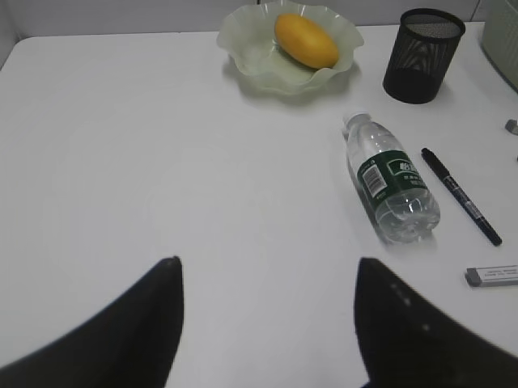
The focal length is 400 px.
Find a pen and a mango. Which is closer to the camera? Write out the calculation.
Pen: at (438, 167), depth ≈ 47.6 cm
Mango: at (299, 35), depth ≈ 58.6 cm
Depths: 47.6 < 58.6
Answer: pen
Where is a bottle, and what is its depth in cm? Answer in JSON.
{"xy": [405, 208], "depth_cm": 38.5}
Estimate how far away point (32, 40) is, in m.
0.649
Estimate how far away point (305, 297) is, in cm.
37.1
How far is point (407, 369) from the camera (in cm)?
8.2
